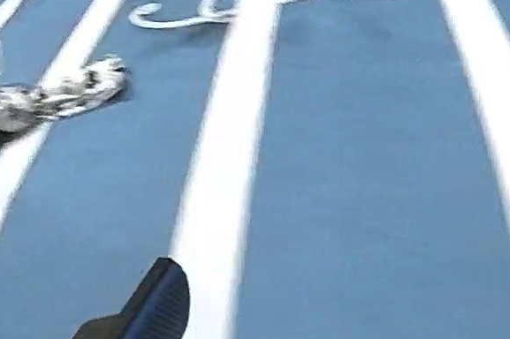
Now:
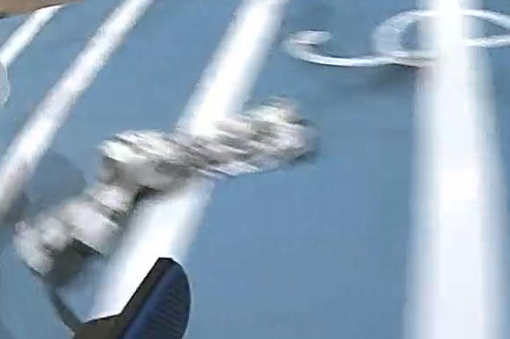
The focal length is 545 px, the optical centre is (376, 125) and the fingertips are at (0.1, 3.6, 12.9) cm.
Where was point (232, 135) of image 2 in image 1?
[70, 85]
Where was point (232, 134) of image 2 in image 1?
[70, 84]
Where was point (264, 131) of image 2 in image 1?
[93, 79]
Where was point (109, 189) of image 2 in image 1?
out of view
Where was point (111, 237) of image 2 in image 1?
out of view
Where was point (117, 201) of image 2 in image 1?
out of view
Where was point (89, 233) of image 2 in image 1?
out of view
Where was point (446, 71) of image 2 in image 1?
[245, 23]
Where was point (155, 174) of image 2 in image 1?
[9, 119]
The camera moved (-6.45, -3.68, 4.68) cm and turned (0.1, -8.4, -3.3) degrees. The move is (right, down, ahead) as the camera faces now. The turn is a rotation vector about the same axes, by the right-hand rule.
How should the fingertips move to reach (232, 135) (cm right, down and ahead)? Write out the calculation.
In image 1: (70, 85)
Lens distortion: too large to triangulate
Depth by eye ≈ 25.5 cm
Right of the camera ≈ -7.0 cm
Down from the camera ≈ 0.5 cm
From the fingertips = (right, down, depth) − fingertips = (-7.0, 0.5, 25.5) − (0.1, 3.6, 12.9) = (-7.1, -3.1, 12.6) cm
Would the fingertips close on that exact spot? no
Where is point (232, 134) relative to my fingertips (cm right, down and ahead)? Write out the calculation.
In image 1: (70, 84)
Lens distortion: too large to triangulate
Depth by eye ≈ 25.5 cm
Right of the camera ≈ -7.0 cm
Down from the camera ≈ 0.4 cm
From the fingertips = (right, down, depth) − fingertips = (-7.0, 0.4, 25.5) − (0.1, 3.6, 12.9) = (-7.1, -3.2, 12.6) cm
Would the fingertips close on that exact spot? no
